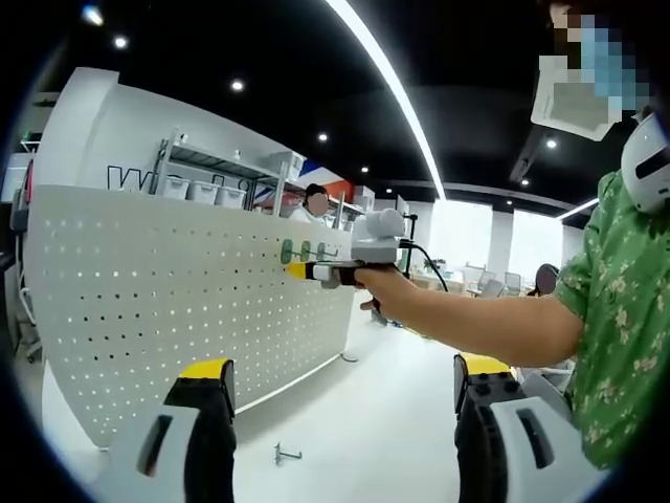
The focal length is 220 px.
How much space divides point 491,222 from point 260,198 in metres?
5.401

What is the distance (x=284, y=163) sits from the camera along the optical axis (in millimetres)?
2579

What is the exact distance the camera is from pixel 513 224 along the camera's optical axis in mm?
4415

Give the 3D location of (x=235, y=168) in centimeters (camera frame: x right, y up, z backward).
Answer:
(-126.2, 105.8, -228.6)

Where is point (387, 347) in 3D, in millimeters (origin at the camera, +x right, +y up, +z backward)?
(169, -323, -733)

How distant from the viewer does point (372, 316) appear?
1.048 m

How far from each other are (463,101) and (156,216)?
2.984m

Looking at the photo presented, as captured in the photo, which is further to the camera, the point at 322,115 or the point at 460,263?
the point at 460,263

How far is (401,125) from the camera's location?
2.844 meters

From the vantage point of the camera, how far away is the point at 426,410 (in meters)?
0.390

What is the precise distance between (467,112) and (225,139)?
318.8 cm

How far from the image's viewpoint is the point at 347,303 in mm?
621

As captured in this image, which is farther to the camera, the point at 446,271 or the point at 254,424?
the point at 446,271

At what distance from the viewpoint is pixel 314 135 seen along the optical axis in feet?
11.319

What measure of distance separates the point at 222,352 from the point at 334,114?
11.100 feet

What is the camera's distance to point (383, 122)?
2.862 m

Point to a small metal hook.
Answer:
(283, 454)
